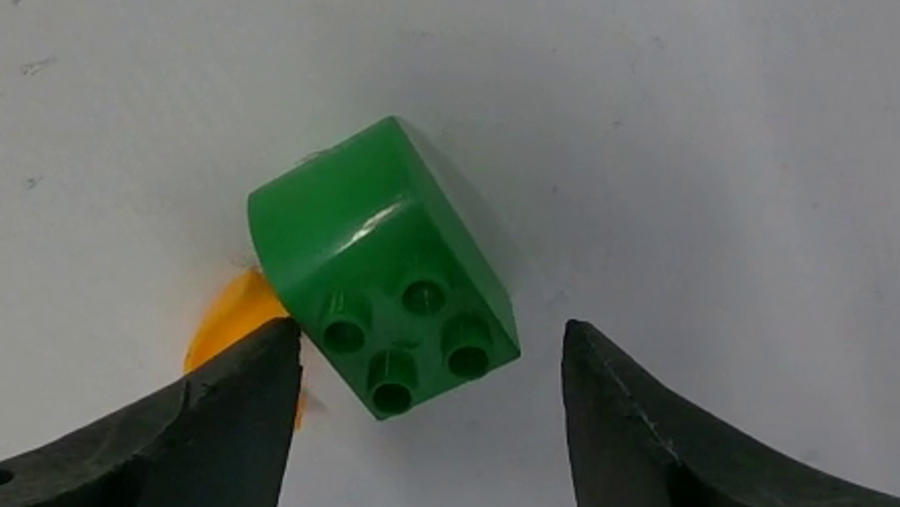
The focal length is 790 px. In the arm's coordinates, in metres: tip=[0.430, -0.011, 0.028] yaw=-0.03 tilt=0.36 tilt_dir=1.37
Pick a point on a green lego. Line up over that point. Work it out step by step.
Green lego: pixel (384, 265)
Going straight down, the gripper lands at: (428, 336)
Gap right in the image ≈ -0.007 m
Gap up in the image ≈ 0.022 m
Image right, in the arm's axes = (cos(yaw), sin(yaw)) = (cos(-0.03), sin(-0.03)) = (1.000, -0.030)
Image up, in the arm's axes = (-sin(yaw), cos(yaw)) = (0.030, 1.000)
Move = gap right × image right + gap up × image up = -0.007 × (1.000, -0.030) + 0.022 × (0.030, 1.000) = (-0.006, 0.022) m
New position = tip + move = (0.430, -0.011) + (-0.006, 0.022) = (0.424, 0.011) m
Distance to move = √((-0.006)² + 0.022²) = 0.023 m
Lined up already (within 0.02 m)? 0.023 ≥ 0.02, so no
